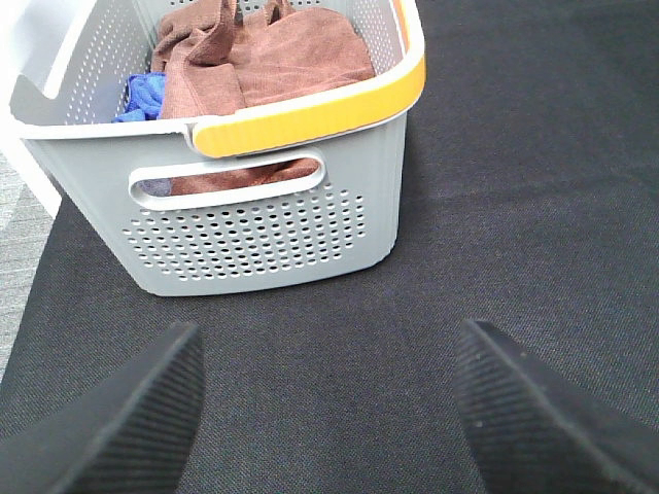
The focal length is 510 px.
The alignment correction needed for the blue cloth located at <142, 95> in the tool frame is 0.172 m left and 0.014 m up.
Right now, the grey perforated basket located at <269, 227> is 0.249 m from the gripper tips.
The blue cloth located at <142, 95> has a depth from the camera of 0.493 m.
